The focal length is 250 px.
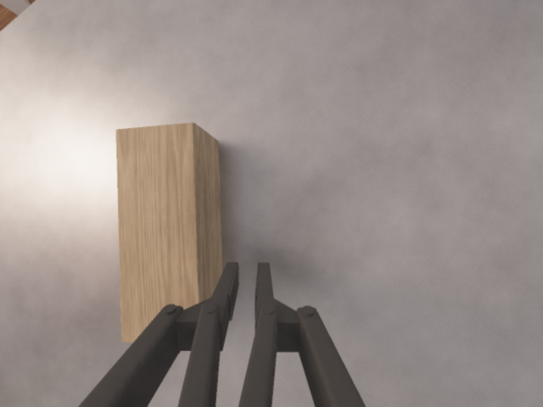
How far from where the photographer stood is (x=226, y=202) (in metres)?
0.17

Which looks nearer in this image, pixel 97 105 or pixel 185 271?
pixel 185 271

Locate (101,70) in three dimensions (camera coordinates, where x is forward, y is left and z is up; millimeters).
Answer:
(178, 123, 96)

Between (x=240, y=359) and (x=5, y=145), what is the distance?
0.774ft

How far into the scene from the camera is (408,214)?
0.15 metres

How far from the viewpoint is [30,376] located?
0.18 metres

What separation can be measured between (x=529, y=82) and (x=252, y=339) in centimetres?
22.6

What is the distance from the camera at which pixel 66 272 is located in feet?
0.59

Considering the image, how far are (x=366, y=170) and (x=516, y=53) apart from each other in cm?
10.6

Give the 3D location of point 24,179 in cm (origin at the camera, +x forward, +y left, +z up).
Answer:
(18.6, 18.6, 1.8)

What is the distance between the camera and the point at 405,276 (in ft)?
0.49

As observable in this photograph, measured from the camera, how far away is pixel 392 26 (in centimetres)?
15.2

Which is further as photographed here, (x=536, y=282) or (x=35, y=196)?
(x=35, y=196)

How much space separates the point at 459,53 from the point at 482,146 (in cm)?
5.7

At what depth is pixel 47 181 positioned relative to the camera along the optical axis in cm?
18.3

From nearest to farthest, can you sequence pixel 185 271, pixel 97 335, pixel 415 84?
pixel 185 271 < pixel 415 84 < pixel 97 335

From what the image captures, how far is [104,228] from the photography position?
17.6cm
